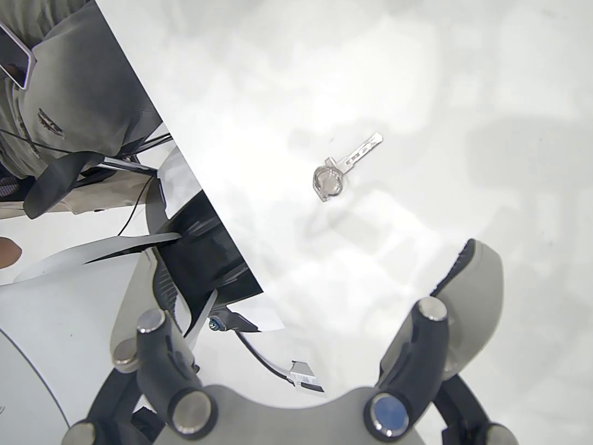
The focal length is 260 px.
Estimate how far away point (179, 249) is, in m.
0.687
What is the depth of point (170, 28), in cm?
22.0
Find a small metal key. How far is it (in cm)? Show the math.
Position in the image: (328, 177)
Edges: (316, 192), (376, 132)
Apparent span = √((376 − 316)² + (192 − 132)²) = 85 px
Physical span ≈ 6.5 cm
Distance = focal length × physical span / apparent span = 260 × 6.5 / 85 = 19.9 cm
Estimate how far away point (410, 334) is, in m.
0.078
